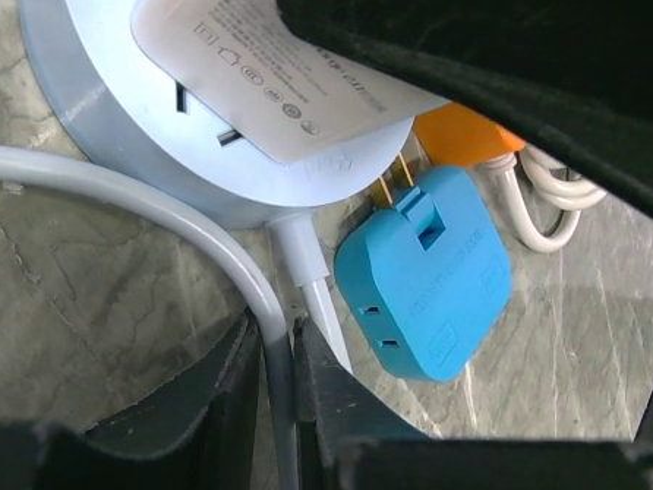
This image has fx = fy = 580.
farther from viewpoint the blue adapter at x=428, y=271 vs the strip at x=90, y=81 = blue adapter
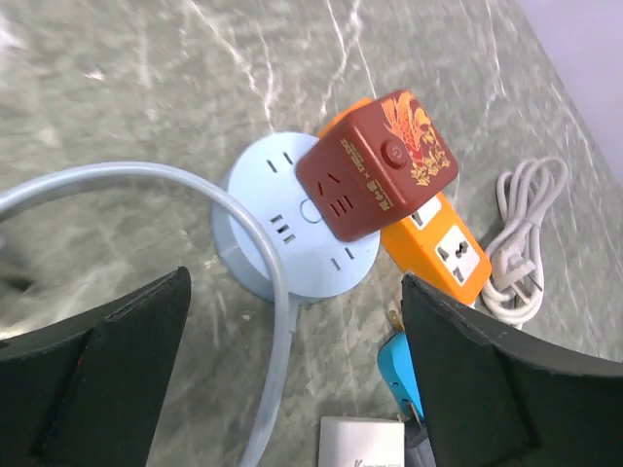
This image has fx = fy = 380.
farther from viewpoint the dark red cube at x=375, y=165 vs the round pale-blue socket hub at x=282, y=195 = round pale-blue socket hub
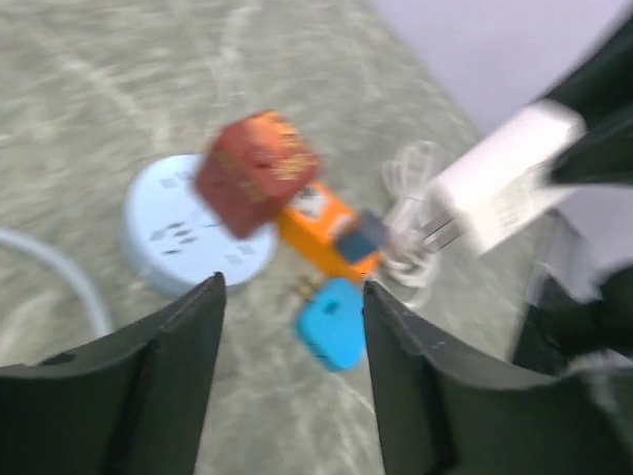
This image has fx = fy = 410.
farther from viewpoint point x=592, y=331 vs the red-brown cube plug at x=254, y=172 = point x=592, y=331
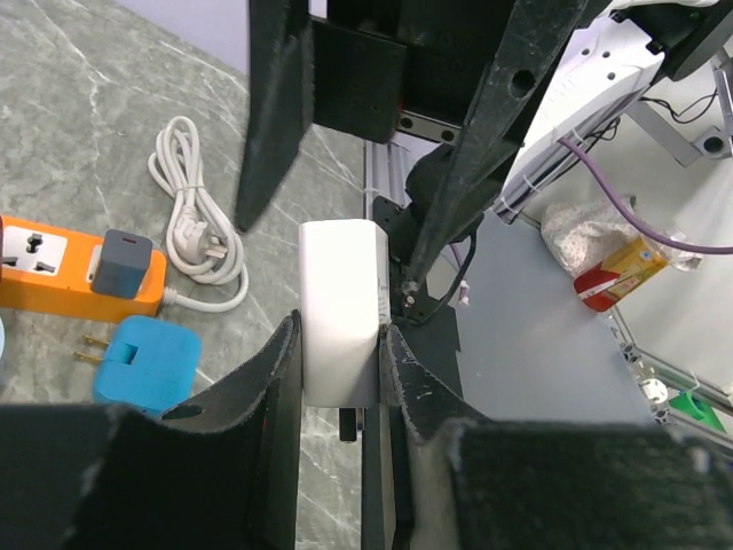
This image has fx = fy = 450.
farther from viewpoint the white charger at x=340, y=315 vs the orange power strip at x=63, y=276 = orange power strip
